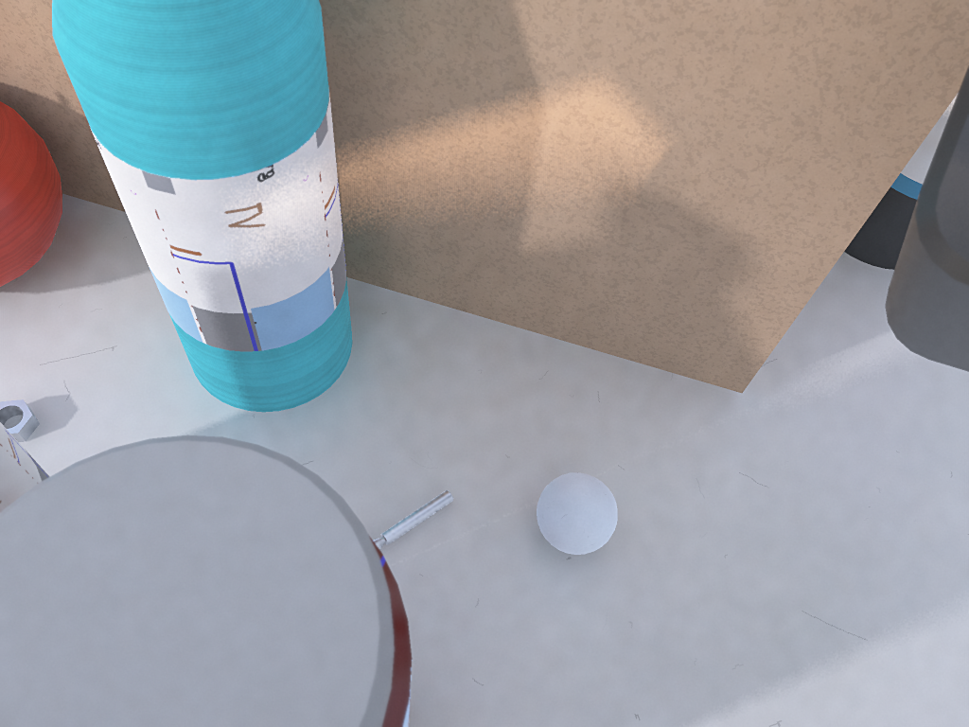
Prompt: Depth reading at the ball located at (576,513) in millimeters? Number only.
Response: 250

Prompt: Is the distance from the camera to pixel (255,390) greater than the distance to pixel (303,59)?
Response: Yes.

Prompt: How far do you reckon pixel (323,716) is from the nut located at (26,422) in millimeters? Number only.
Response: 207

Prompt: Pixel (323,716) or the nut located at (26,422): which one is farther away from the camera?
Response: nut located at (26,422)

Prompt: ok so pixel (207,186) and pixel (445,492), which one is further away from the camera in this shot
Response: pixel (445,492)

Prompt: how far pixel (207,186) from the ball located at (576,513)
Answer in millimeters. Number only.
Response: 142

Prompt: distance camera pixel (561,455)
Answer in millimeters. Number only.
Response: 288

